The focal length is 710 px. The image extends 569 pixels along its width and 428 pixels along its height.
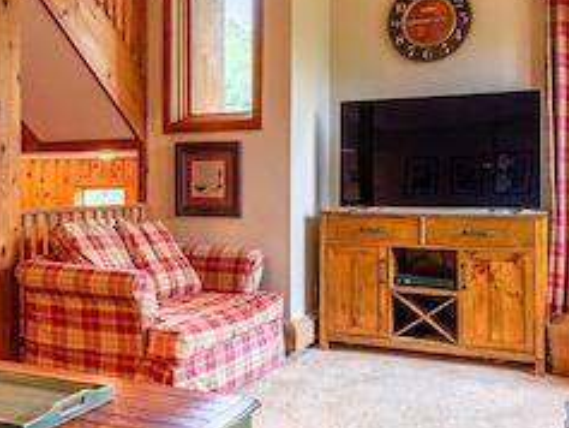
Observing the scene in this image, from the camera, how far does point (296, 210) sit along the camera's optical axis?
4400 mm

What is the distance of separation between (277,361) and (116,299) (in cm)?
117

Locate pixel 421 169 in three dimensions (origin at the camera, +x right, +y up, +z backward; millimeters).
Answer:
(806, 277, -4418)

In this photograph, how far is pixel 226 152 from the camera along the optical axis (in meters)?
4.40

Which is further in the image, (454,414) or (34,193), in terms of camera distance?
(34,193)

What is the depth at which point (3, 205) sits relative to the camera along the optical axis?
338 centimetres

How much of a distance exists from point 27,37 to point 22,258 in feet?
4.49

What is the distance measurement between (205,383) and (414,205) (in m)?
1.80

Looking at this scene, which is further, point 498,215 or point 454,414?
point 498,215

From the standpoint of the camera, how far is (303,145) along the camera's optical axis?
4.48 meters

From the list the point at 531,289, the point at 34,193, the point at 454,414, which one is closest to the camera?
the point at 454,414

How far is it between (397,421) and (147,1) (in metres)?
3.03

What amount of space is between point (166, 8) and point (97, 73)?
2.30 ft

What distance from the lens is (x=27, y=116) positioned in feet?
15.8

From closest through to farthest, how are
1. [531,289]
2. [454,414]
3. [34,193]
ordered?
1. [454,414]
2. [531,289]
3. [34,193]

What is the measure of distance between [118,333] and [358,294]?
1.66 m

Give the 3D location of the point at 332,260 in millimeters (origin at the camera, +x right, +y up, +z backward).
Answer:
(274, -283, -4452)

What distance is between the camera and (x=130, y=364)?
3300 mm

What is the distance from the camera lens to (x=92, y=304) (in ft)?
10.9

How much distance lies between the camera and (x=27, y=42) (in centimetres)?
407

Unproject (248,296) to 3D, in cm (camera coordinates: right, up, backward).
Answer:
(-22, -46, -399)

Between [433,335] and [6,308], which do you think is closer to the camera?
[6,308]

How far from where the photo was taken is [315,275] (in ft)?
15.3
